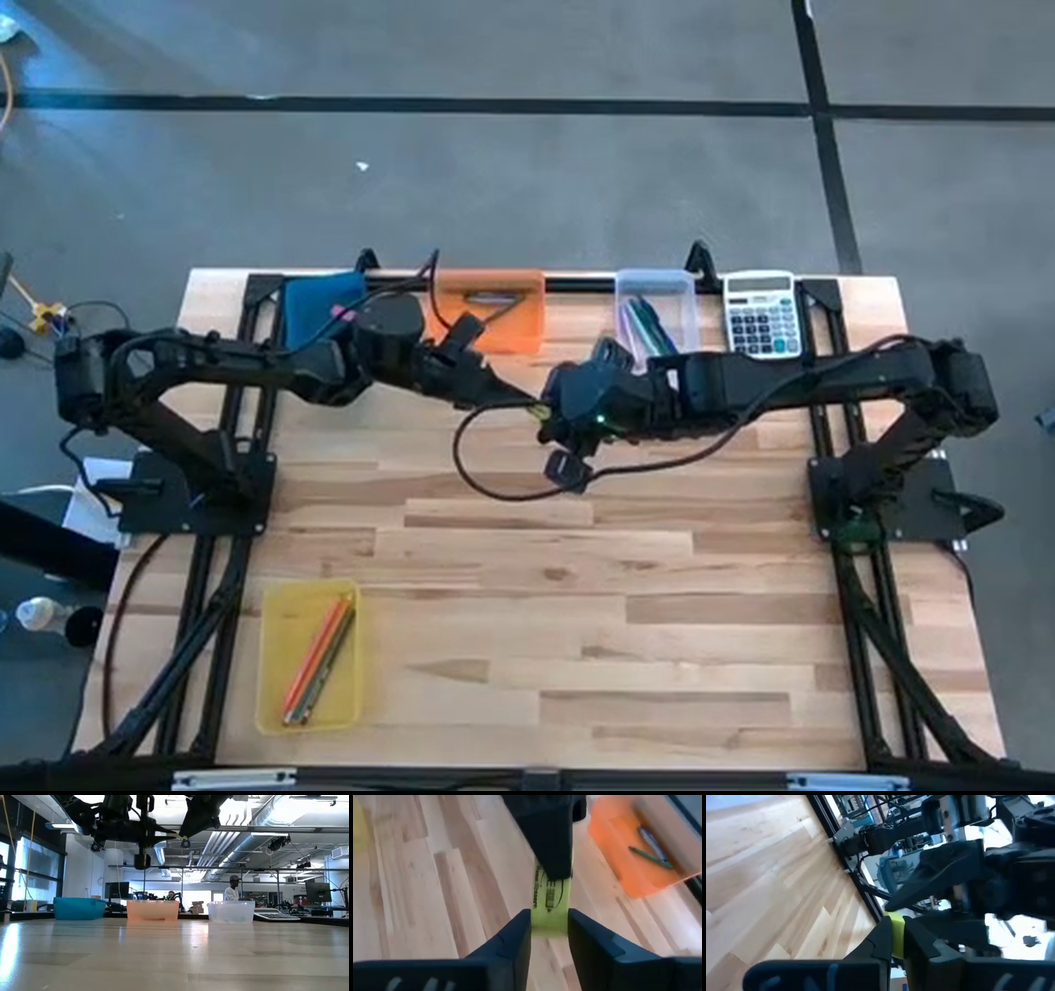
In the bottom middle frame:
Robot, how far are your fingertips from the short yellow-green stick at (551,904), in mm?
11 millimeters
